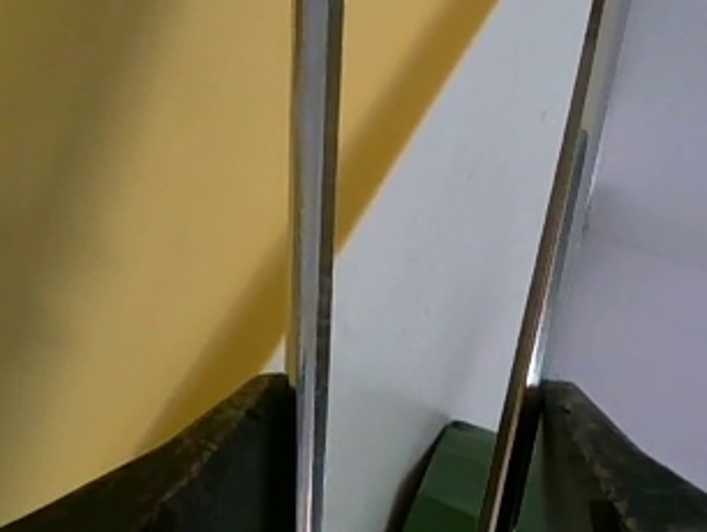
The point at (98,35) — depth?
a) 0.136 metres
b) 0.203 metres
a) 0.136 metres
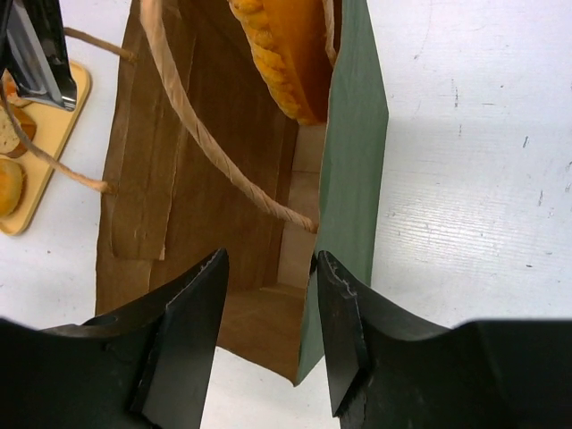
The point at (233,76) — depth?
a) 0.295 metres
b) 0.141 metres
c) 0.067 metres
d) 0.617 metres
a) 0.295 metres
